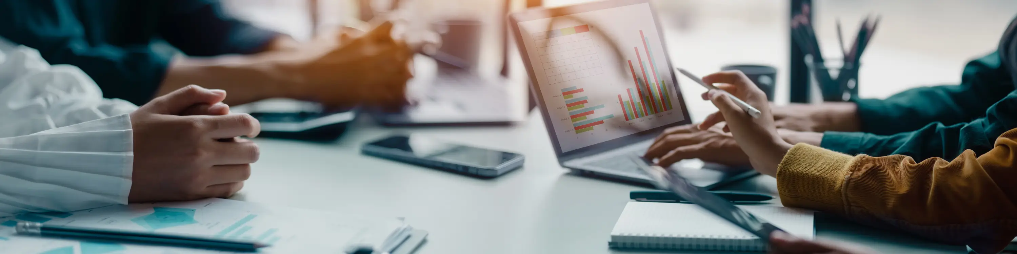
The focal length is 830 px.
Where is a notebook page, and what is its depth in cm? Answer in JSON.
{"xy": [705, 221], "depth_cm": 61.5}
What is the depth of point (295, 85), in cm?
108.0
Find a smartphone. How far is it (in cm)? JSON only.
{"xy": [443, 155], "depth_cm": 83.5}
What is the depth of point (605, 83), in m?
0.791
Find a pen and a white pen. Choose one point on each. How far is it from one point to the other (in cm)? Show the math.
Pen: at (677, 199), depth ≈ 67.5 cm
White pen: at (735, 99), depth ≈ 74.2 cm
Difference in the image plane ≈ 10.6 cm
Depth difference = 74.2 − 67.5 = 6.7 cm
Distance = √(difference in the image plane² + depth difference²) = √(10.6² + 6.7²) = 12.5 cm
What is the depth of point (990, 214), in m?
0.579
